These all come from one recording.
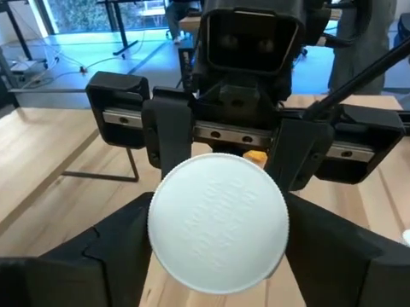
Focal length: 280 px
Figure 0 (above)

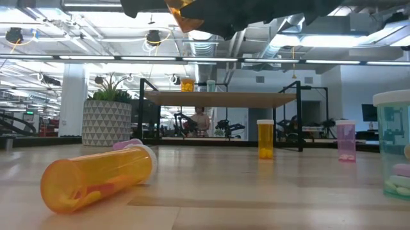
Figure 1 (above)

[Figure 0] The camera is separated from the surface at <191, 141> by 0.159 metres.
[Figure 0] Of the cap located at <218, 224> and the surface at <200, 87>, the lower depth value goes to the cap located at <218, 224>.
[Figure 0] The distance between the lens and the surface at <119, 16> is 3.919 metres.
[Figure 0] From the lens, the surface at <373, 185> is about 0.467 metres away.
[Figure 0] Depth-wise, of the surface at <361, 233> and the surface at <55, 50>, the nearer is the surface at <361, 233>.
